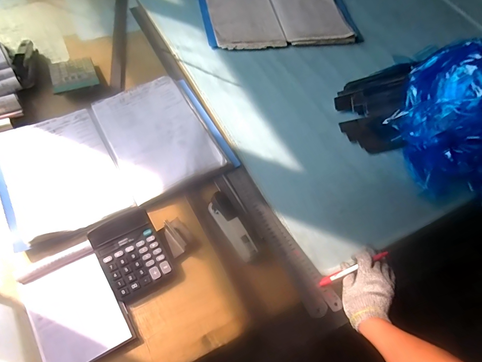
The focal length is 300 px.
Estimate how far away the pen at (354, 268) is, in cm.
58.3
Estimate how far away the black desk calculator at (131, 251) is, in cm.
55.2
